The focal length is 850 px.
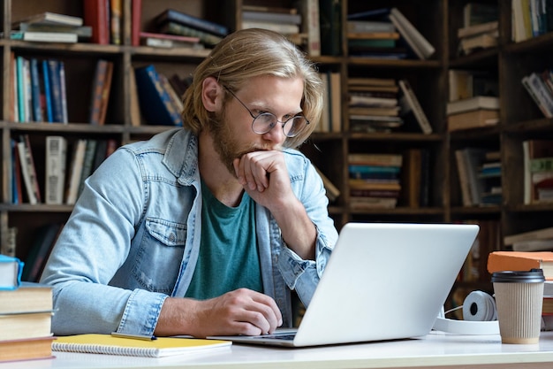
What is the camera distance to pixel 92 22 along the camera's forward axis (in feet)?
11.7

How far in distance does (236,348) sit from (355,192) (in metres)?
2.62

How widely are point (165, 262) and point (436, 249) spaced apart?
2.30 ft

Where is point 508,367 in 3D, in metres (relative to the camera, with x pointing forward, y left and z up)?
(1.21, -0.33, -0.26)

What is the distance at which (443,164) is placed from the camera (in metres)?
3.92

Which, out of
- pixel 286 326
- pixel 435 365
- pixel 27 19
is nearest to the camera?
pixel 435 365

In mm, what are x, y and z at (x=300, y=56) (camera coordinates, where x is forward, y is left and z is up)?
(2021, -58, 304)

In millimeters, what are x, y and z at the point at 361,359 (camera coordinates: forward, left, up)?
(1133, -113, -232)

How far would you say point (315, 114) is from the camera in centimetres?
211

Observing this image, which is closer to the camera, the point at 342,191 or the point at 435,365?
the point at 435,365

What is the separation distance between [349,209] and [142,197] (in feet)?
6.76

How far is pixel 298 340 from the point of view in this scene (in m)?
1.25

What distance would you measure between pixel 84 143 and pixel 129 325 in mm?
2166

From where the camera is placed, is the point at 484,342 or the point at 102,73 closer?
the point at 484,342

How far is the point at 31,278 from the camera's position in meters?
3.47

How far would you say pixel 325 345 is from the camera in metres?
1.31

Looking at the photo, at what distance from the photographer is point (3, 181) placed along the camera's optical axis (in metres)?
3.39

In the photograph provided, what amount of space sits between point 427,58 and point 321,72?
50 centimetres

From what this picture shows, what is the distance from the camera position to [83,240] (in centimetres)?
165

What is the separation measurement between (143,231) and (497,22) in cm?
232

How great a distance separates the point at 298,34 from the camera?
12.5ft

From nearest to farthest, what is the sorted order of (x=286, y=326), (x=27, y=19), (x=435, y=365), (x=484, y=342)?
(x=435, y=365) < (x=484, y=342) < (x=286, y=326) < (x=27, y=19)

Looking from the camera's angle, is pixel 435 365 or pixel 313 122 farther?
pixel 313 122
